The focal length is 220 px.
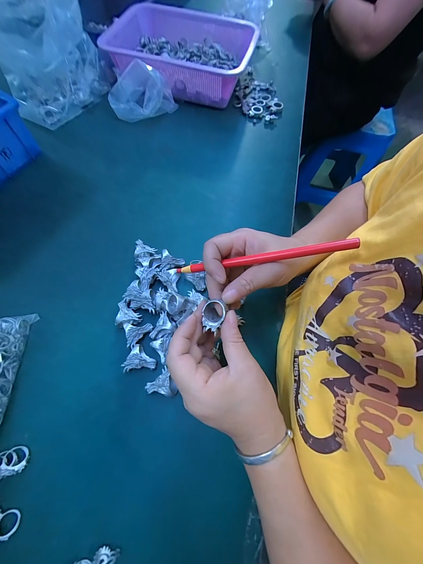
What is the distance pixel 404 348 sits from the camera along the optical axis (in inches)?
5.31

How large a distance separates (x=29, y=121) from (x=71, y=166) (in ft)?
0.528

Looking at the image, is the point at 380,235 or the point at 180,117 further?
the point at 180,117

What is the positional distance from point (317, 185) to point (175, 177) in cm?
116.6

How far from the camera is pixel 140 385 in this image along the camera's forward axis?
270 millimetres

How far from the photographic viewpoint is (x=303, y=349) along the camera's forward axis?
0.685 feet

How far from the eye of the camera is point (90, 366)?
0.897 ft

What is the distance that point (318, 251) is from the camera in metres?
0.187

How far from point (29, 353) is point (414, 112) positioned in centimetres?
215.8

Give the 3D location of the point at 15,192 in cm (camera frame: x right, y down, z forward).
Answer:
(-35.0, -16.0, 38.8)

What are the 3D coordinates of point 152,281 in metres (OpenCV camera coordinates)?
(-0.085, -0.001, 0.312)

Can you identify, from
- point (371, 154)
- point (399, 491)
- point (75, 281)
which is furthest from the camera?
point (371, 154)

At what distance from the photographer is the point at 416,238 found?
0.152 meters

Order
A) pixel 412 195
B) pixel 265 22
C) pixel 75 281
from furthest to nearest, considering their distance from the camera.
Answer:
pixel 265 22 → pixel 75 281 → pixel 412 195

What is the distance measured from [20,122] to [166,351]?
18.11 inches

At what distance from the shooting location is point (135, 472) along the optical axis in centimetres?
23.5

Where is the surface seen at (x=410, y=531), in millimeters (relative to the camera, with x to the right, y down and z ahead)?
(91, 114, 99)

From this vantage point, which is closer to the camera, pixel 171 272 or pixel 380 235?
pixel 380 235

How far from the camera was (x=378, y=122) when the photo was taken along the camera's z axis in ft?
2.599

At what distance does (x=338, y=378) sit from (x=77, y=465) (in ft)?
0.929

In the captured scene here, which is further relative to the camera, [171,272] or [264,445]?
[171,272]

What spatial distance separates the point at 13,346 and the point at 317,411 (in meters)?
0.335

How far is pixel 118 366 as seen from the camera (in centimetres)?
27.6
